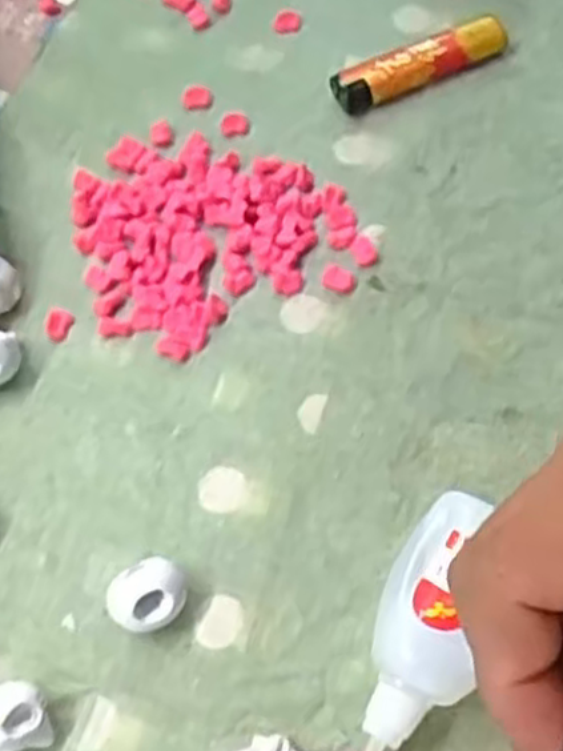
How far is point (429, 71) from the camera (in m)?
0.414
